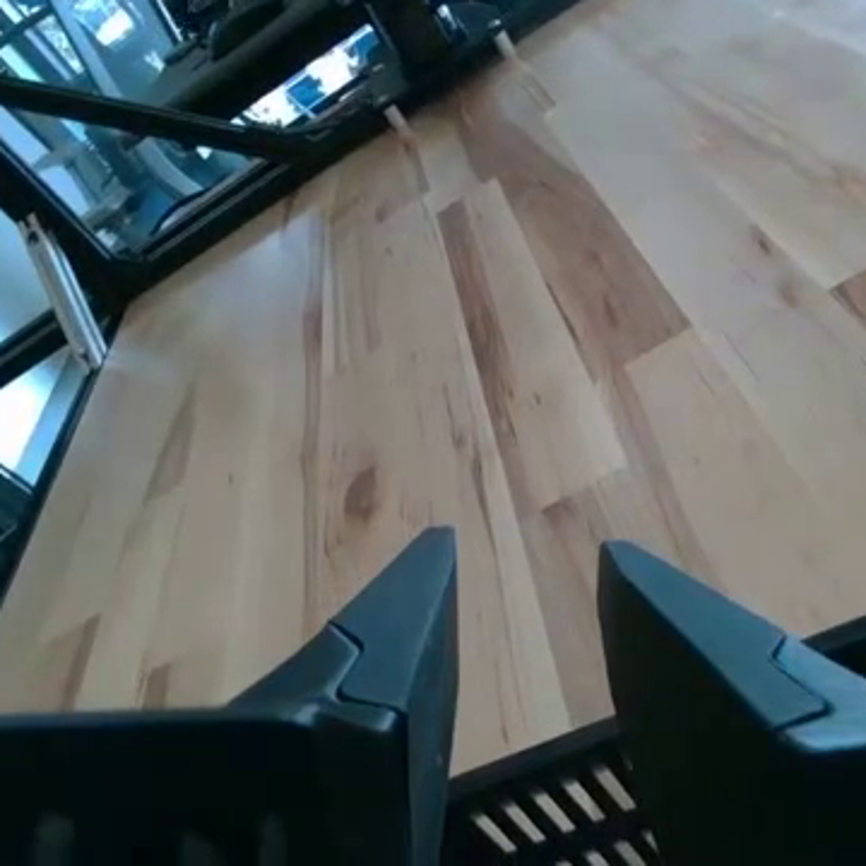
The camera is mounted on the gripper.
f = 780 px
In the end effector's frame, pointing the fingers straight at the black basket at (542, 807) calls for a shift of 0.3 centimeters right and 6.9 centimeters down.
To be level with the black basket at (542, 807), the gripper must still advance 2.4 centimeters.
